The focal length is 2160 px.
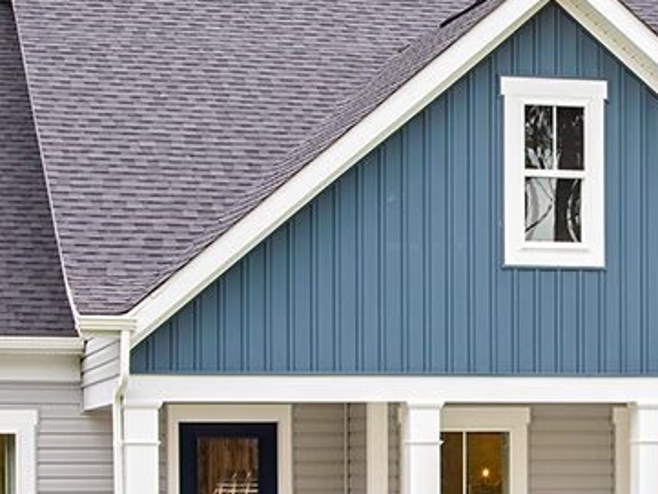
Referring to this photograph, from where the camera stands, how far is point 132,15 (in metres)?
19.8

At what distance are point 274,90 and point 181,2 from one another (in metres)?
2.07

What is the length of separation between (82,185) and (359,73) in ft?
11.1

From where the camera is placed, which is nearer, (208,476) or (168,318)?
(168,318)

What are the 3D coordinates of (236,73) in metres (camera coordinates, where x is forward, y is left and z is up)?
(18.75, 0.78, 1.47)

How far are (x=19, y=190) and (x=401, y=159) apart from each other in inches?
170

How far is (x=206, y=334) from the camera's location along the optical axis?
1462 centimetres

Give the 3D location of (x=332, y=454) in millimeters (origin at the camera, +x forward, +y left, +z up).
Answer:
(17360, -27, -1667)

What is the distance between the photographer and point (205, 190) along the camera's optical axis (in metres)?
16.6

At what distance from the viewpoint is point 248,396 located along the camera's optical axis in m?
14.7

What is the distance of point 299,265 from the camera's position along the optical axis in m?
14.8

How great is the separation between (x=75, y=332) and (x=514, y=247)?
11.2ft

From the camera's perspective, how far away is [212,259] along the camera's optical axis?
14.3m

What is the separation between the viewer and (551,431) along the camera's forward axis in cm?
1731

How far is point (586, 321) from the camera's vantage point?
1525 cm

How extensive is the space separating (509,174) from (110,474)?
382 centimetres

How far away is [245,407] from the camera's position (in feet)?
56.6

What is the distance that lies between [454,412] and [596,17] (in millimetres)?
3551

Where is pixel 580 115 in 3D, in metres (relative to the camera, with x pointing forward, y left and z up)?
(15.37, -1.79, 0.94)
